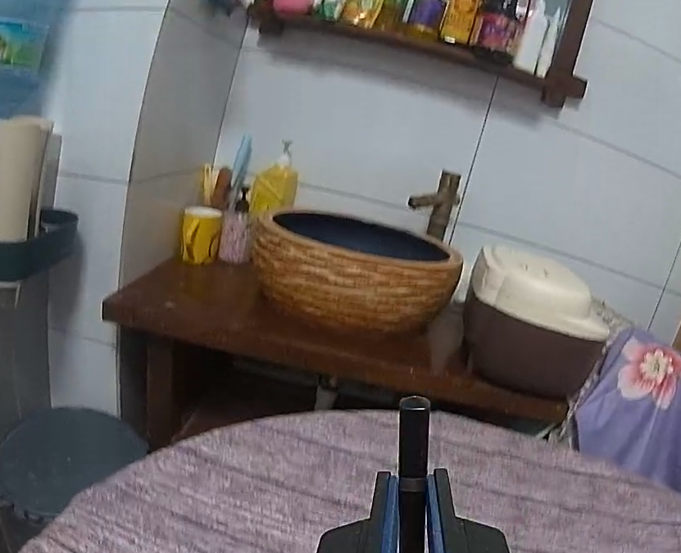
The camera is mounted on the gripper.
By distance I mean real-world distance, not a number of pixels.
Operator: Give an estimate of the distance between point (33, 309) and point (488, 46). A rough figure will do. Reply in plain English.
Robot: Point (33, 309) and point (488, 46) are 1006 mm apart.
Operator: Give an estimate of the distance between point (653, 166) and point (162, 235). A rough figure will do. Reply in plain English.
Robot: Point (653, 166) and point (162, 235) are 1137 mm apart.
Operator: Give an estimate of the distance between point (227, 169) and point (215, 144). A rough figure will do. Reply in plain English.
Robot: Point (227, 169) and point (215, 144) are 80 mm apart.
Operator: How far off is point (162, 235) from whoever took this picture? A rough figure will do. Reply in plain English.
Robot: Point (162, 235) is at a depth of 977 mm.
Operator: What's the distance to point (215, 144) from the camera position? A rough figure will do. Reply in plain English.
Robot: In camera coordinates, point (215, 144) has a depth of 1138 mm.
Operator: At what distance from the camera does point (227, 169) appear? A rough figure will do. Reply in plain English.
Robot: Measured from the camera, point (227, 169) is 1115 mm away.
Operator: Camera-to-point (33, 309) range? A rough figure will do. Reply in plain English.
Robot: The image puts point (33, 309) at a depth of 804 mm.
